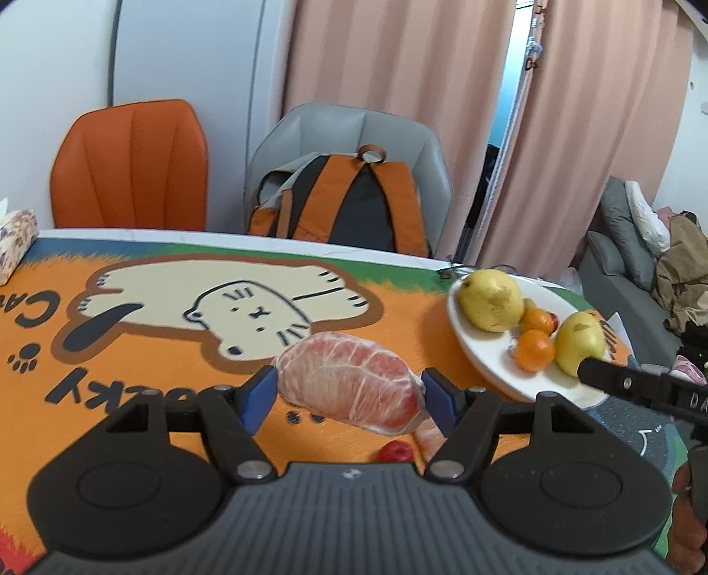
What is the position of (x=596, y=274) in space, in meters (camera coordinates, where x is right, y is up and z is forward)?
(1.418, 0.127, 1.522)

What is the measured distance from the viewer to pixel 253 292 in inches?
13.17

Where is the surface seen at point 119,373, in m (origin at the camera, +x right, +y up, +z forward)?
(-0.192, -0.064, 0.218)

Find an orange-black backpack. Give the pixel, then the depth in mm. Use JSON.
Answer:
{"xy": [345, 199], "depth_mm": 644}

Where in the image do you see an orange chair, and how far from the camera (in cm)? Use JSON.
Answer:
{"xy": [131, 166], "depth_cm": 72.2}

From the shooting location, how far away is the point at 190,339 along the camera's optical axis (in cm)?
26.6

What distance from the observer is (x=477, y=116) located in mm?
1259

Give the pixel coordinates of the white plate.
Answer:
[487, 358]

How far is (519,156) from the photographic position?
1.332 metres

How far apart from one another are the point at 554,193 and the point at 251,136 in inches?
58.88

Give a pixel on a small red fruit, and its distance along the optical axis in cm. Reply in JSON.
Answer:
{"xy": [395, 451], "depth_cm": 19.7}

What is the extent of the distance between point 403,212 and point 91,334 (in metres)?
0.577

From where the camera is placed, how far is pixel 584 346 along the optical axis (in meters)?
0.263

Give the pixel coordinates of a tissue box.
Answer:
[16, 239]

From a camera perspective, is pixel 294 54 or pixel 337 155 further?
pixel 294 54

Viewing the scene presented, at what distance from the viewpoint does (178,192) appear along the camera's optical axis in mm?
786

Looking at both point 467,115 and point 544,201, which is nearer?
point 467,115

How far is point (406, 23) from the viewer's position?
0.995 metres

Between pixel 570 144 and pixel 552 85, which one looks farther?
pixel 570 144

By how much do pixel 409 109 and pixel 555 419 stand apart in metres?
1.451

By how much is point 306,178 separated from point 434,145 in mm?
313

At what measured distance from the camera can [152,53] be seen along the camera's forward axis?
63.5 centimetres
